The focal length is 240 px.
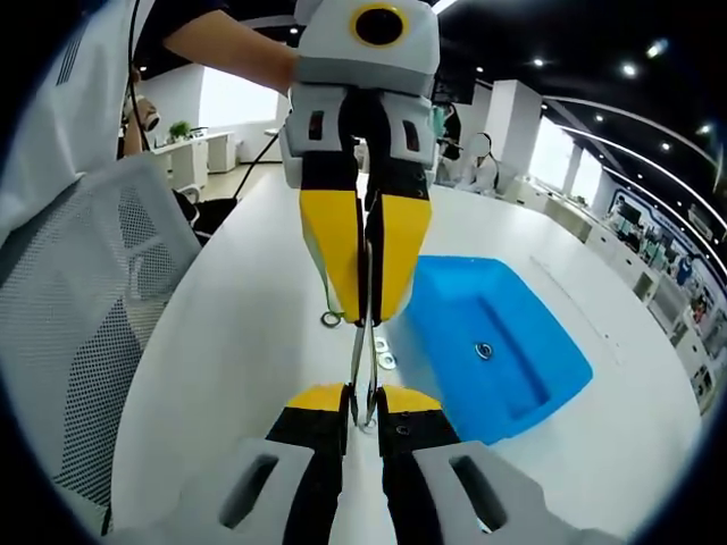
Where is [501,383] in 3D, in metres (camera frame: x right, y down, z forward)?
(0.117, 0.090, 0.169)

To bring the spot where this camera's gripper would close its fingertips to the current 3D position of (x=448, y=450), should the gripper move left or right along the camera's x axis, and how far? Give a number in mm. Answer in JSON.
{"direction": "right", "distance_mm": 20}

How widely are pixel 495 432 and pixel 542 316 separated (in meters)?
0.135

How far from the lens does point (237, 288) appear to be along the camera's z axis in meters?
0.220

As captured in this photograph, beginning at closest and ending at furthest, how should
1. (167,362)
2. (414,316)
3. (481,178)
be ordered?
(167,362) → (414,316) → (481,178)

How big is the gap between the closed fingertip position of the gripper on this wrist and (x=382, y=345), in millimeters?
70

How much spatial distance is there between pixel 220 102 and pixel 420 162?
4.965 metres

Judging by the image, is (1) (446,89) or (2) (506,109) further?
(2) (506,109)

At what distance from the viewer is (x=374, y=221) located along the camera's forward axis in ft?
0.304

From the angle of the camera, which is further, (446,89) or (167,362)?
(446,89)

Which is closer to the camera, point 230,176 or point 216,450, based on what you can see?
point 216,450

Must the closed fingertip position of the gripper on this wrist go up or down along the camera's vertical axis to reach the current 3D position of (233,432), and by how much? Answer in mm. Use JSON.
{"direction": "down", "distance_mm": 36}

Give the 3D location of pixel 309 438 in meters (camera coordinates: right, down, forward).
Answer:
(-0.017, 0.050, 0.062)

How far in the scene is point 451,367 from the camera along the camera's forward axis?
15.3 centimetres

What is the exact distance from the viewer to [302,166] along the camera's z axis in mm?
88

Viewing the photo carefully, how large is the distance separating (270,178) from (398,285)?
0.607m

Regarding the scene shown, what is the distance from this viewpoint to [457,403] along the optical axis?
0.142 meters

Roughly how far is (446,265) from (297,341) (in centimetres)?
15.4

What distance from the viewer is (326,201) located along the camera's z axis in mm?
84

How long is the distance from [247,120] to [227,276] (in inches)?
179.68

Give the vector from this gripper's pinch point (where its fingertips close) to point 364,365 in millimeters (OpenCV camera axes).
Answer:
(-5, 5, 50)

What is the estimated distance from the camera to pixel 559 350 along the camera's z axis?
0.157 meters

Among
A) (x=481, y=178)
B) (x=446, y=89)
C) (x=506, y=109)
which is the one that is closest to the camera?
(x=446, y=89)

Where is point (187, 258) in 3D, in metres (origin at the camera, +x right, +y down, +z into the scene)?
(-0.231, -0.026, 0.251)

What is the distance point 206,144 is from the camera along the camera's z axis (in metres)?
2.500

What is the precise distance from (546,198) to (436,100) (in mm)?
1821

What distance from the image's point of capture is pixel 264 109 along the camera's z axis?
3.194 m
